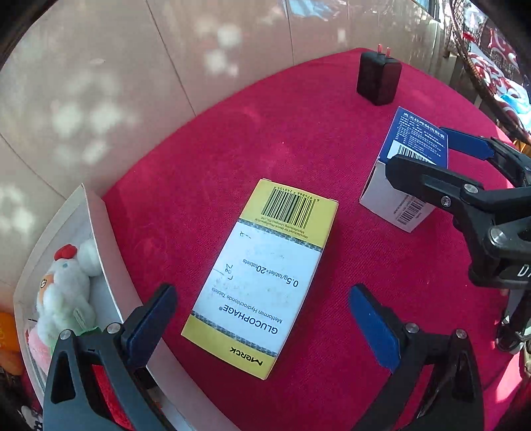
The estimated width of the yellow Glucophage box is 56 mm.
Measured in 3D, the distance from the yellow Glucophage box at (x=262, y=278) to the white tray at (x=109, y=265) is 112 mm.
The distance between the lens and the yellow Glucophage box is 110 mm.
